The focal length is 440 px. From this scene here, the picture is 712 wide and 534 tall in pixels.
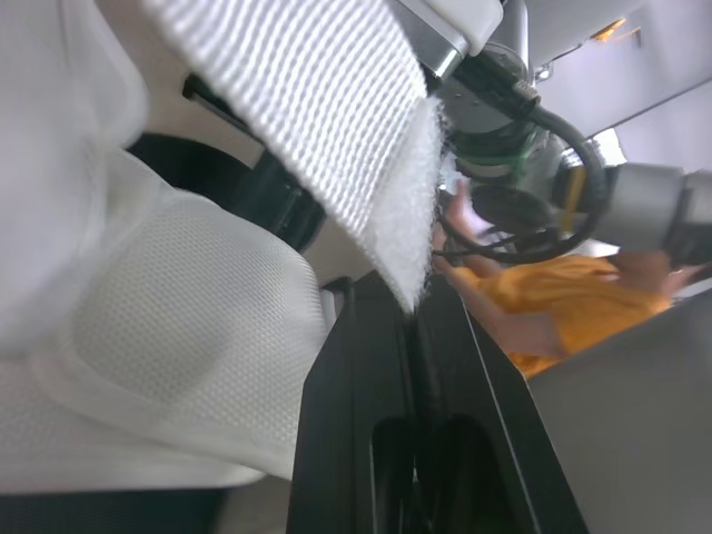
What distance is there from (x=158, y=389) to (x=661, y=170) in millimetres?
334

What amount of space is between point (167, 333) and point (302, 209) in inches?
3.12

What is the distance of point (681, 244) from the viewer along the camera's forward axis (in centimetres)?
28.3

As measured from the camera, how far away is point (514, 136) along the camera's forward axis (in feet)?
0.847

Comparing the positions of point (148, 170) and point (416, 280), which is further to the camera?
point (148, 170)

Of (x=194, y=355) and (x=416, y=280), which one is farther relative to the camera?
(x=194, y=355)

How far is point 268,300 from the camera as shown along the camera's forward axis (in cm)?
13.2

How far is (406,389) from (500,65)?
124mm

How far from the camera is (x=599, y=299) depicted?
89.0cm

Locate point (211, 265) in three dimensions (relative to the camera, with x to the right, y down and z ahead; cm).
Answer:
(-4.2, 0.0, 12.4)

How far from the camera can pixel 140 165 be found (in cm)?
11.8

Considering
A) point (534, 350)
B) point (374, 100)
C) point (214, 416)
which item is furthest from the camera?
point (534, 350)

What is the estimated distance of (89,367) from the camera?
0.094 meters

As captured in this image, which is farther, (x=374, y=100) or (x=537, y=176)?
(x=537, y=176)

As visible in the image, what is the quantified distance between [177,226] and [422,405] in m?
0.091

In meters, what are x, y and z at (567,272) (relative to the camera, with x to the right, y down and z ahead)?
(0.444, 0.016, 0.930)

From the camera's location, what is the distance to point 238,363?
11.2 cm

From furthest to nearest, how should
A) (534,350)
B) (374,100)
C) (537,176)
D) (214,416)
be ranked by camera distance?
(534,350), (537,176), (214,416), (374,100)

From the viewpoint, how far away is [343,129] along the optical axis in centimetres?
6.8

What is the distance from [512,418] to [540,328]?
92.9cm

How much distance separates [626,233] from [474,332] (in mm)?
292

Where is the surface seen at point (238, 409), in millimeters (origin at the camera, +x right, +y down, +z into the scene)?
(-29, 35, 106)

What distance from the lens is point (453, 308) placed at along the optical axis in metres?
0.072
